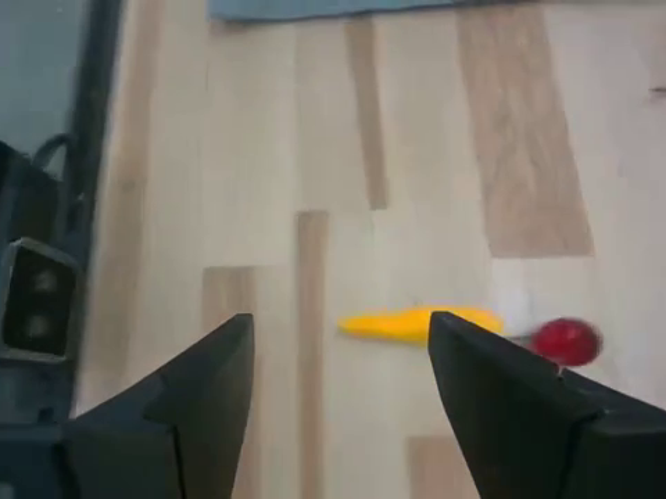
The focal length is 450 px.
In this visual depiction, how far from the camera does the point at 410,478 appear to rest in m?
0.179

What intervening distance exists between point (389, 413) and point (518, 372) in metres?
0.122

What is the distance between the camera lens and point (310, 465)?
0.180 meters

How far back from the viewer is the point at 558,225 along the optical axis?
0.212 m

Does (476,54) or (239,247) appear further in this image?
(476,54)

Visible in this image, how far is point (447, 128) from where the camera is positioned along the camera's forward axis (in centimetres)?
22.6

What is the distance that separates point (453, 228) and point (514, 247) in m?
0.028

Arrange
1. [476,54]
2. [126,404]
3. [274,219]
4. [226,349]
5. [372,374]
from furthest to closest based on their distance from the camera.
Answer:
[476,54] > [274,219] > [372,374] > [226,349] > [126,404]

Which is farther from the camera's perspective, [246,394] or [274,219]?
[274,219]

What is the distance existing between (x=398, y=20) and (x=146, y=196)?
16.3cm

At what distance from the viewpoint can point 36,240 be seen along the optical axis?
174 mm

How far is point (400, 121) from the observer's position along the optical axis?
0.745ft

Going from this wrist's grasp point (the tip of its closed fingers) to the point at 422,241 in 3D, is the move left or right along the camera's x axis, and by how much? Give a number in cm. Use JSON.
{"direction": "right", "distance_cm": 3.8}

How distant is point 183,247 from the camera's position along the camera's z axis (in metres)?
0.206

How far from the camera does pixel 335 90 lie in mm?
232

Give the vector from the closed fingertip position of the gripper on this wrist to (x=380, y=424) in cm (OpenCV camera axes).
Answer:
(1.7, 5.3, 7.5)

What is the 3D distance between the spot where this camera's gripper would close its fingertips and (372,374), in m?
0.089

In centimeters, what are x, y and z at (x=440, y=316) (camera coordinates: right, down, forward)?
(2.4, 1.5, 10.4)

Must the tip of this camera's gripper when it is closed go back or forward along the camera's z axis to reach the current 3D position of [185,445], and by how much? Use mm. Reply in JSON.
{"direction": "back", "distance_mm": 51}

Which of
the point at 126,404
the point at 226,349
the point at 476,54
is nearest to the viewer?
the point at 126,404

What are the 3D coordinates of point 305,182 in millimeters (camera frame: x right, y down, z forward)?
(-14, -32, 217)

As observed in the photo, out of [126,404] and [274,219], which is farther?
[274,219]

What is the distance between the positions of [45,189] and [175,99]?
81mm

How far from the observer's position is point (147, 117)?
22.7cm

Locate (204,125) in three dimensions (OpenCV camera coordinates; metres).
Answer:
(-0.066, -0.064, 0.225)

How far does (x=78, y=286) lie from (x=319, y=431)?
12.1 cm

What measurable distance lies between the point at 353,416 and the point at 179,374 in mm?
130
